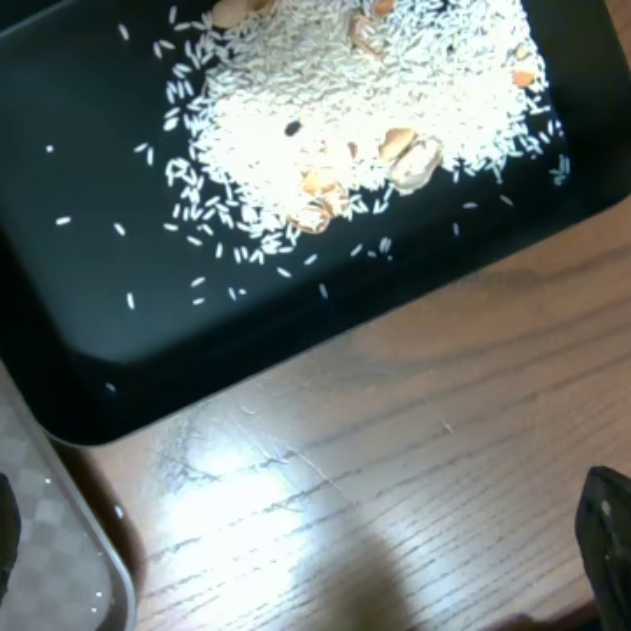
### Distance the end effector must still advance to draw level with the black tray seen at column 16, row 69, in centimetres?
19.7 cm.

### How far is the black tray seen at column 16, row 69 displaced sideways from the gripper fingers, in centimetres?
Left 11.9 cm.

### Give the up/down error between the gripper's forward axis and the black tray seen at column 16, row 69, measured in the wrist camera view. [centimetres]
Up 6.6 cm.

